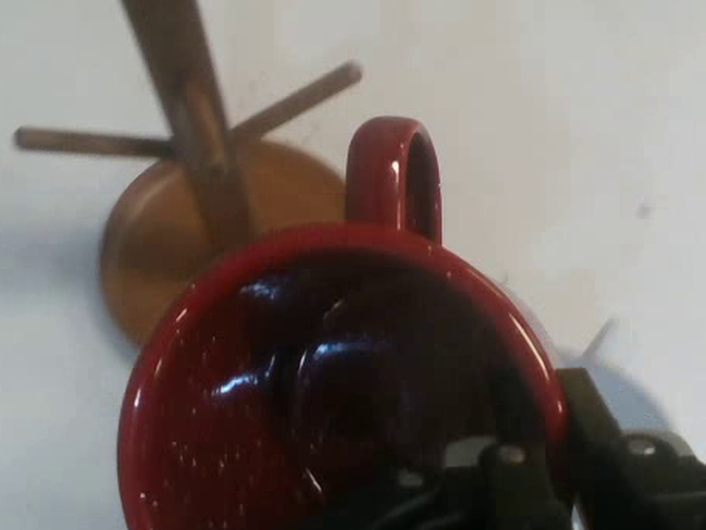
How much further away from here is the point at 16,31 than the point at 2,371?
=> 8.2 cm.
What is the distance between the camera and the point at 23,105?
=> 54.7 cm.
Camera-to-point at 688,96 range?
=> 56.0 cm.
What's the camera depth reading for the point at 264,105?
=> 55.2 cm.
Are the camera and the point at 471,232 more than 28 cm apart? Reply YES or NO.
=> YES.
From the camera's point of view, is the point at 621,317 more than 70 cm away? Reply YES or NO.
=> NO.
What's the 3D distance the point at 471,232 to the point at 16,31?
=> 29.7 cm.
